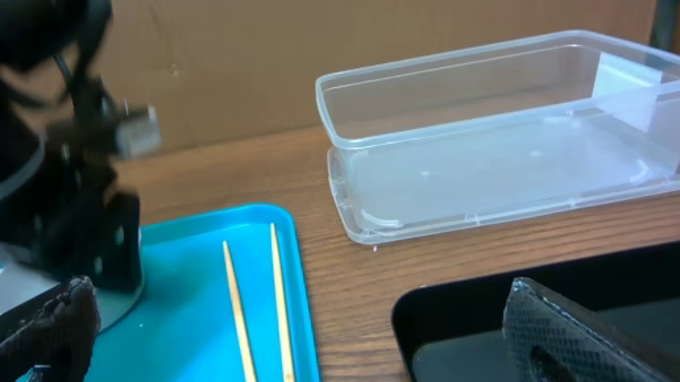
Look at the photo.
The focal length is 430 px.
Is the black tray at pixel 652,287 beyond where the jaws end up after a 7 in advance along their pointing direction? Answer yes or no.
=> No
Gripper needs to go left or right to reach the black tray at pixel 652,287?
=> Right
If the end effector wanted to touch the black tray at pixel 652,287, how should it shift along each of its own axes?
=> 9.0 in to the right, 5.1 in down and 5.6 in forward
